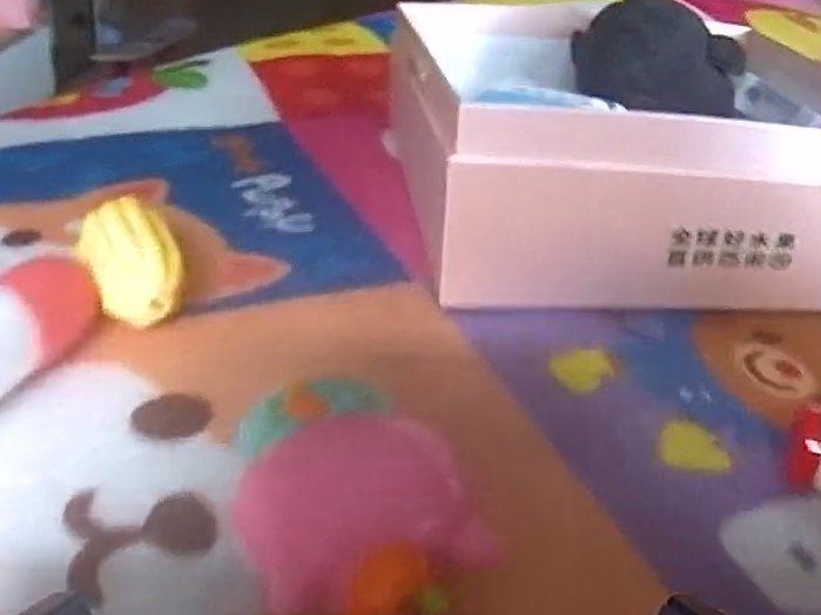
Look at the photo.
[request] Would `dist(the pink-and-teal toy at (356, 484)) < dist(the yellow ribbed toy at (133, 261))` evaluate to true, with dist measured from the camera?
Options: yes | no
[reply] yes
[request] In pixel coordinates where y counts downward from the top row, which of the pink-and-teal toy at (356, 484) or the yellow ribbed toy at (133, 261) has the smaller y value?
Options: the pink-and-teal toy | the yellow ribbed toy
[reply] the yellow ribbed toy
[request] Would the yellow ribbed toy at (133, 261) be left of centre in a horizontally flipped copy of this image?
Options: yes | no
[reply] no
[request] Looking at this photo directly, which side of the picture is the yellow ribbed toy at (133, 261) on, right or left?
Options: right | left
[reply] left
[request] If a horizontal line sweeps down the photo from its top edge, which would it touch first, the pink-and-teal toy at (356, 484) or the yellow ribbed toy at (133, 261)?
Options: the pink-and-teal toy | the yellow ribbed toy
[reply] the yellow ribbed toy
